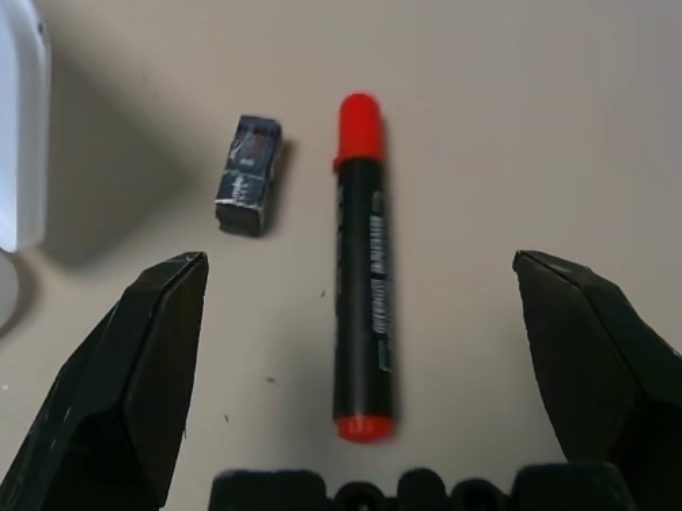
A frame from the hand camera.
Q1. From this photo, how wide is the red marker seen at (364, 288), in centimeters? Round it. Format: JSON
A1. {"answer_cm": 2}

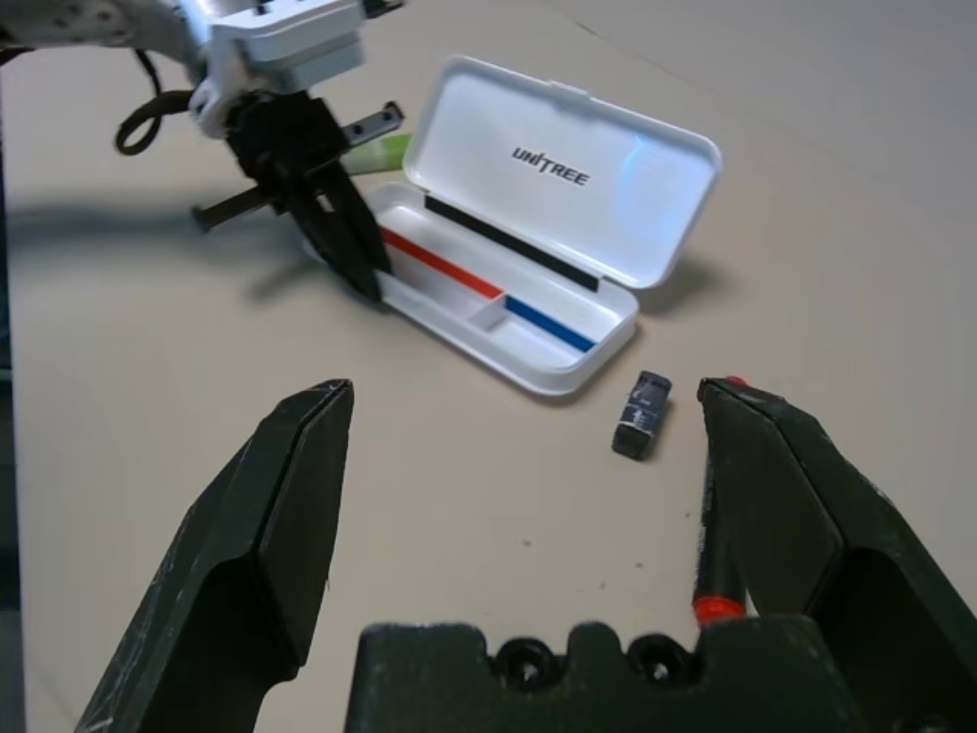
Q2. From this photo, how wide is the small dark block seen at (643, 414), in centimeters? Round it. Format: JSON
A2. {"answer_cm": 2}

